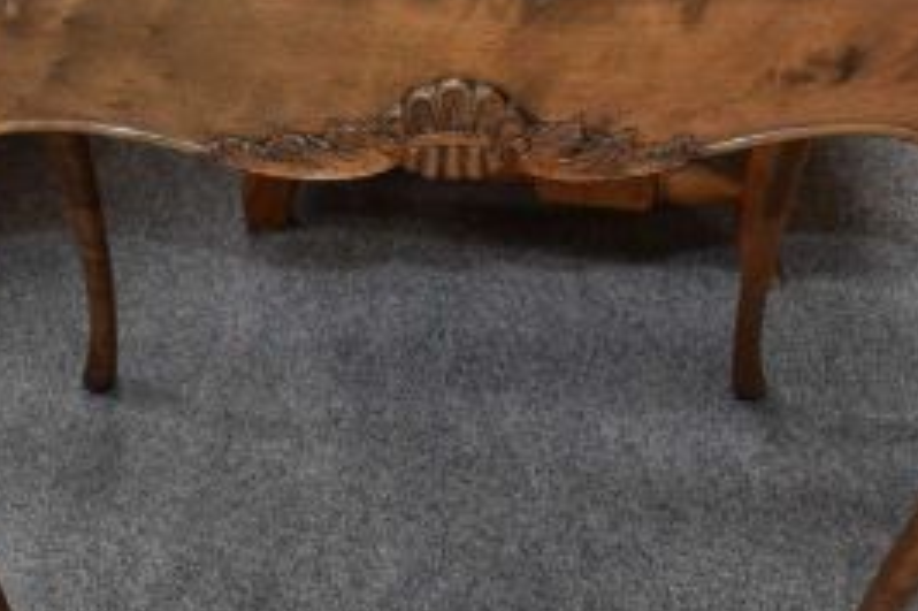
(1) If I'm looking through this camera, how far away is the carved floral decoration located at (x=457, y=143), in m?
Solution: about 1.226 meters
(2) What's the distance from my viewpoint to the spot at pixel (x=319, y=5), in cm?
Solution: about 117.8 centimeters
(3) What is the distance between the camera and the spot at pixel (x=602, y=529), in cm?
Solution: about 174.0 centimeters
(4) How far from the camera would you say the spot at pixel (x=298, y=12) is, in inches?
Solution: about 46.5 inches
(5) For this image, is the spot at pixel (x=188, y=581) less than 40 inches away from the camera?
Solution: no
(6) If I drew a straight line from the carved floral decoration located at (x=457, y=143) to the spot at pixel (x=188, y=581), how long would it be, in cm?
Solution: about 58.5 centimeters
